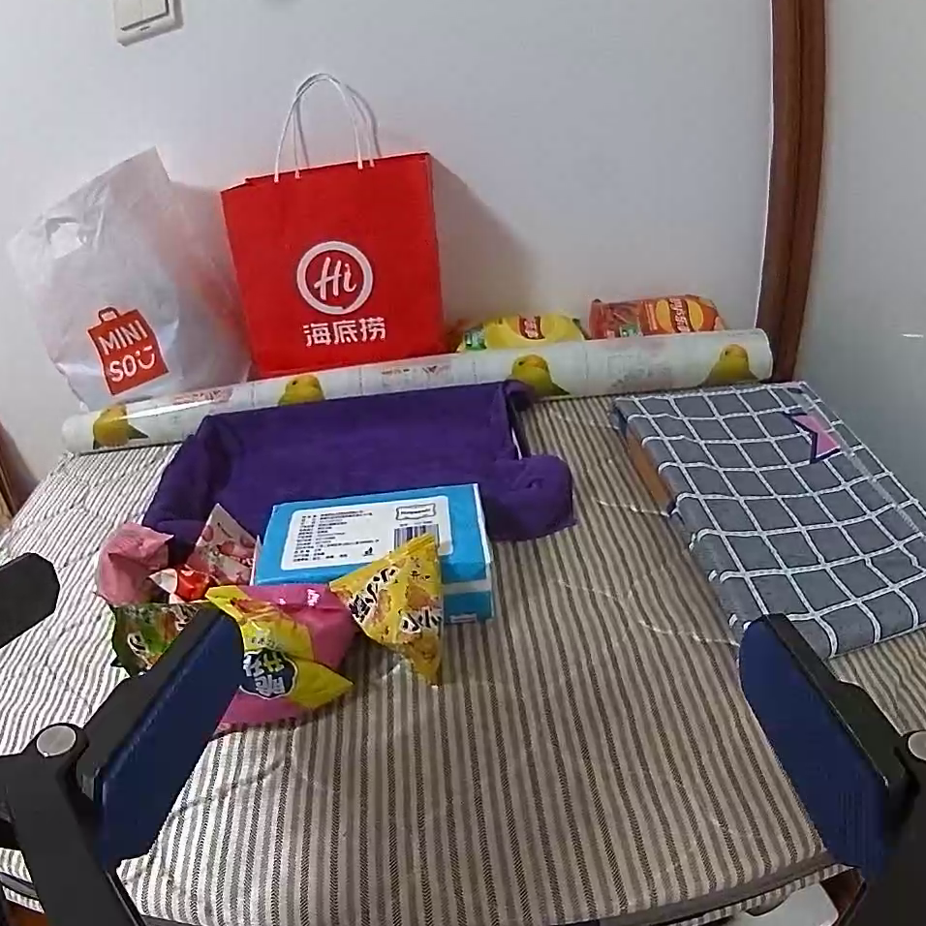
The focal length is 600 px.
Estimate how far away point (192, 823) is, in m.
0.26
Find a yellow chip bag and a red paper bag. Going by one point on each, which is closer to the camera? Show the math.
Yellow chip bag: at (391, 597), depth ~ 32.6 cm
Red paper bag: at (332, 247), depth ~ 59.4 cm
Compare the depths: 32.6 < 59.4
Answer: yellow chip bag
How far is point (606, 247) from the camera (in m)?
0.74
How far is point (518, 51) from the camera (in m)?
0.59
